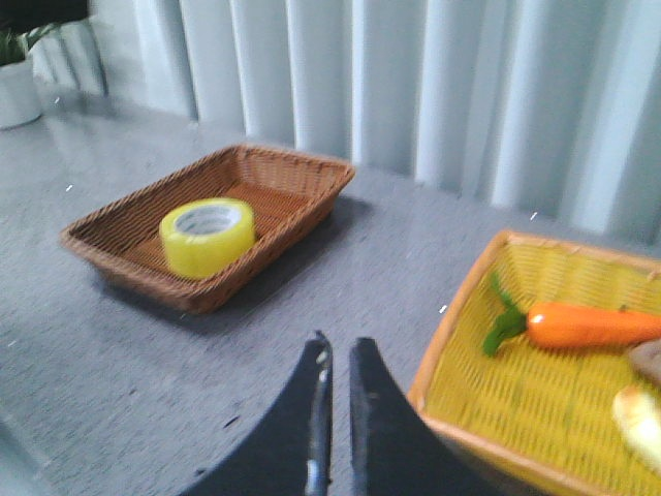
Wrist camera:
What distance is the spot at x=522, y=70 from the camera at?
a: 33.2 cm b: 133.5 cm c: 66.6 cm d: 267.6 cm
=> c
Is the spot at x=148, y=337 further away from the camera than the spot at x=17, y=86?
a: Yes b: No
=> b
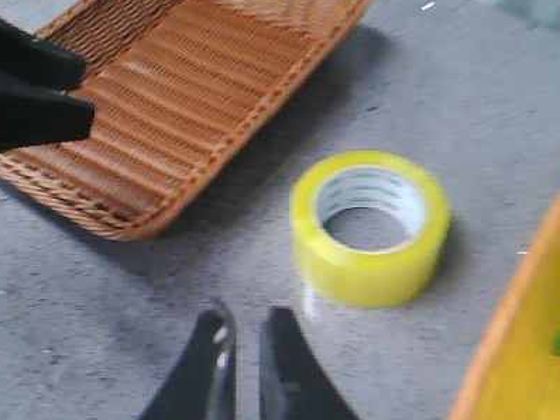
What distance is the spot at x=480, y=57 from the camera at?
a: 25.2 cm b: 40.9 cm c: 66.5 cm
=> c
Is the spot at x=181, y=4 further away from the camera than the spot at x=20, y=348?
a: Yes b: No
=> a
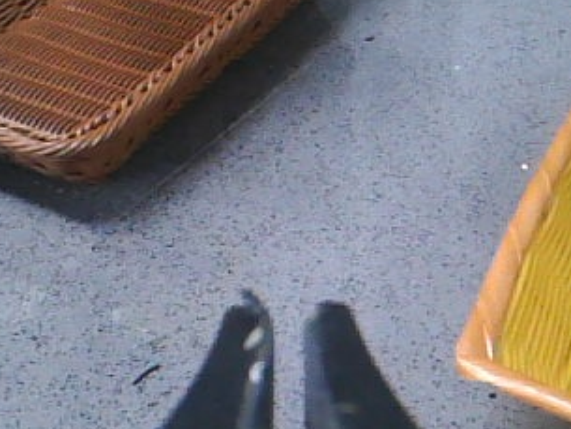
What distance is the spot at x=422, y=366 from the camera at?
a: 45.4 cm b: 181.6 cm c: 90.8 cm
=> a
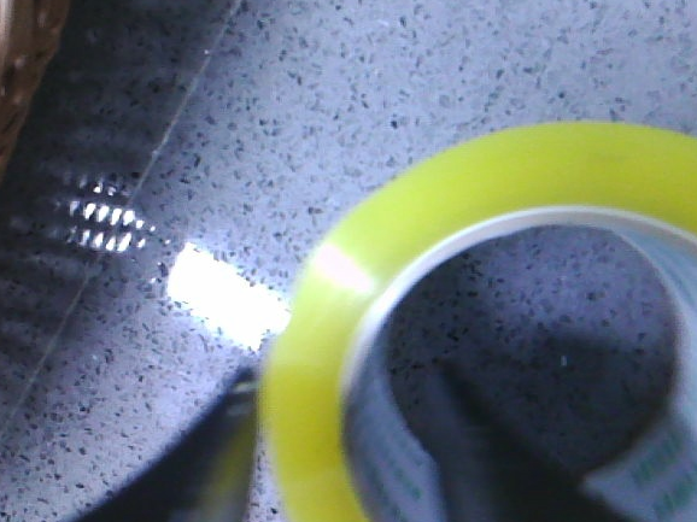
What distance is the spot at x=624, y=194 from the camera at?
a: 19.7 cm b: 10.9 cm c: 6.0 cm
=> b
